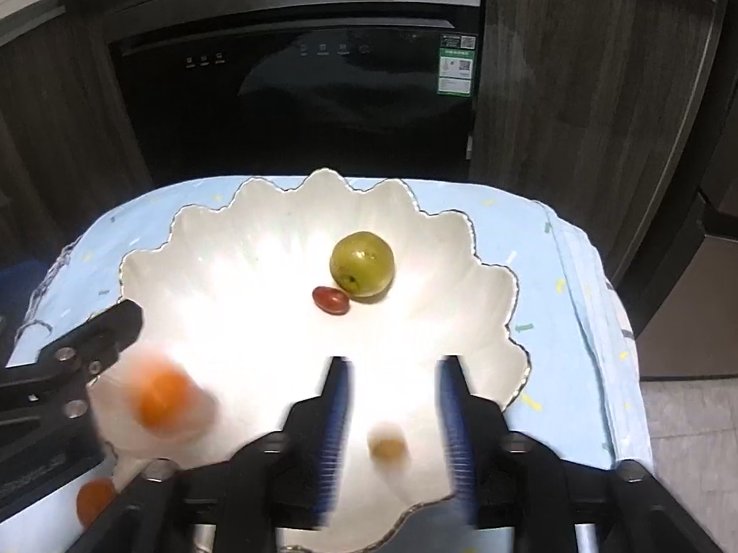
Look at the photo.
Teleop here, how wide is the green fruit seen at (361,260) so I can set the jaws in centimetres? 4.9 cm
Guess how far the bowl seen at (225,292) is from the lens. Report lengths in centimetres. 30.5 cm
